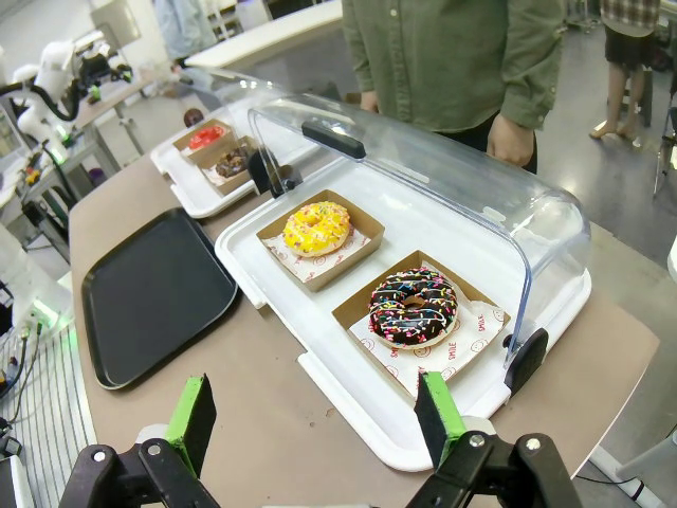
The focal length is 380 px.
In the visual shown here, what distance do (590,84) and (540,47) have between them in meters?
2.405

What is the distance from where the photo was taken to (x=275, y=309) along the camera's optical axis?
1.485ft

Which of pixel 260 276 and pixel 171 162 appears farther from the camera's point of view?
pixel 171 162

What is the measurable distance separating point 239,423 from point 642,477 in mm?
1119

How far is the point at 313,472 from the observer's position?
32.9 cm

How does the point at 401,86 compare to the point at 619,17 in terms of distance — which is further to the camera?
the point at 619,17

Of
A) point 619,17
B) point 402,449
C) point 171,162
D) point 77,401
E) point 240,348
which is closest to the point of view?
point 402,449

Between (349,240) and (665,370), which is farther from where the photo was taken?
(665,370)

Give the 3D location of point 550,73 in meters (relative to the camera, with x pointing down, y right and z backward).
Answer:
(-0.275, 0.304, -0.456)

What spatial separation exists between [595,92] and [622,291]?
1.644 m

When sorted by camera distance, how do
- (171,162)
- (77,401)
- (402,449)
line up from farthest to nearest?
(171,162) → (77,401) → (402,449)

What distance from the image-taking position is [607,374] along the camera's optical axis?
0.310m

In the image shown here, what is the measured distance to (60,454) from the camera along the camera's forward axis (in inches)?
21.14

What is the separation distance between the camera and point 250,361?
43.6 centimetres

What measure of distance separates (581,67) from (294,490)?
3.209 meters

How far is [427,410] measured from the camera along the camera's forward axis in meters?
0.112

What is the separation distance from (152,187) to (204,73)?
1.062ft

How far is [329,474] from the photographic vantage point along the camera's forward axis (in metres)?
0.325

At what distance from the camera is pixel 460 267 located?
44.4 centimetres

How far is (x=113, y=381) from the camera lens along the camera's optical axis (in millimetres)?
461

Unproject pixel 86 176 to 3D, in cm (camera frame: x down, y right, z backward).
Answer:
(-55.9, -166.3, -206.5)

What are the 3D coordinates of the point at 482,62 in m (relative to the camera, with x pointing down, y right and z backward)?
(-0.316, 0.223, -0.525)

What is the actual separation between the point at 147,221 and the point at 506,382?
0.706 meters
